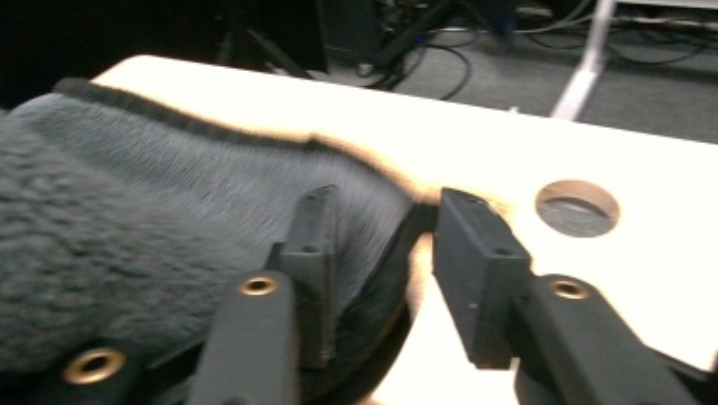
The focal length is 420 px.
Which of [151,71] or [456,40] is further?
[456,40]

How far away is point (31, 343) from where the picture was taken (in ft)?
0.197

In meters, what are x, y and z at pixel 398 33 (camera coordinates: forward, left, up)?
(1.604, -0.154, 0.653)

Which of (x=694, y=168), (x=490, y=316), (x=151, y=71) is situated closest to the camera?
(x=490, y=316)

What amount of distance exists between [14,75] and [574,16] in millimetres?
1780

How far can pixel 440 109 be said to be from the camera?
34.4 centimetres

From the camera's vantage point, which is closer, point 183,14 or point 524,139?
point 524,139

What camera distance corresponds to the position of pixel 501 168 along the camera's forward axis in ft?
0.941

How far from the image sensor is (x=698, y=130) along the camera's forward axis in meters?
1.147

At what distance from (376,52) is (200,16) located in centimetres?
59.5

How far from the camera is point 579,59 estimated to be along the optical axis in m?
1.473

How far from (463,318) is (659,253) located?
198mm

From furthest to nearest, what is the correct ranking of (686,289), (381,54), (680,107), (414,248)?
(381,54), (680,107), (686,289), (414,248)

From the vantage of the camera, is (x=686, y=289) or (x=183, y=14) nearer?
(x=686, y=289)

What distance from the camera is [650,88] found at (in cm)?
130.1

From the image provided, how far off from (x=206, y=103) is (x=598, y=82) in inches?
53.80

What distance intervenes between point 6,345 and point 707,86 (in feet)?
5.516

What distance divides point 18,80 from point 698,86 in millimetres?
1875

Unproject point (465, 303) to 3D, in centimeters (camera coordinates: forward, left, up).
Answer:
(8.2, -2.1, -2.0)

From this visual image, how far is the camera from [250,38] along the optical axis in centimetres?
137.0

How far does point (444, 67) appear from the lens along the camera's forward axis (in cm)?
158.7

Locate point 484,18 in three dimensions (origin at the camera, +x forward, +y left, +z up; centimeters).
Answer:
(150.4, -45.3, 66.7)

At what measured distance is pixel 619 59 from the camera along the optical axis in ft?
4.695
